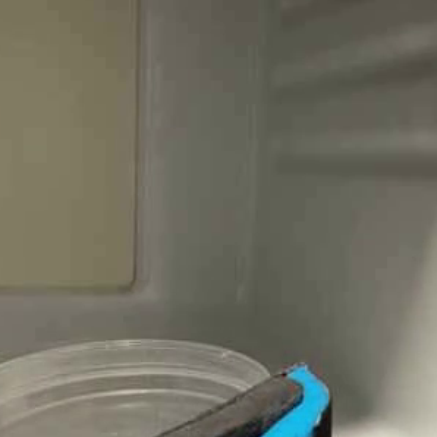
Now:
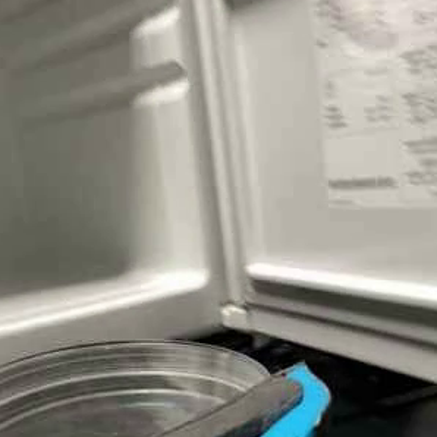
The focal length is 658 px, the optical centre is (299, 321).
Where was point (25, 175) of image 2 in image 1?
[261, 230]
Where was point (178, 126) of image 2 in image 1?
out of view
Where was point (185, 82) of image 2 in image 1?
out of view
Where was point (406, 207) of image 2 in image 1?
out of view
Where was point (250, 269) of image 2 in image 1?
out of view
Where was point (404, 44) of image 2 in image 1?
out of view
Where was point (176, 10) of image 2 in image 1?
out of view
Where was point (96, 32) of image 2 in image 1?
[418, 52]
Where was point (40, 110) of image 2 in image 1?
[301, 151]
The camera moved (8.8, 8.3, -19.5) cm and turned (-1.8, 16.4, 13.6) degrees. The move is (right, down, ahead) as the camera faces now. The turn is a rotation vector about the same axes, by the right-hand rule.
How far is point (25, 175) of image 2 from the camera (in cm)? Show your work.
Same point in image 1: (261, 230)
Lens distortion: small
With the camera's turn undone = (261, 230) rotated by (1.8, -16.4, -13.6) degrees = (39, 238)
Shift in y = 238 - 175 = 63 px
Pixels from centre = 238 - 321 = -83 px
Depth = (focal length * move down - pixels from centre * move ahead) / shift = (658 * 8.3 - (-83) * (-19.5)) / 63 = (5461.4 - 1618.5) / 63 = 3842.9 / 63 = 61.0 cm
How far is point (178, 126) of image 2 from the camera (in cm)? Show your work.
Same point in image 1: out of view, so can't triangulate
Depth by eye: about 44.6 cm
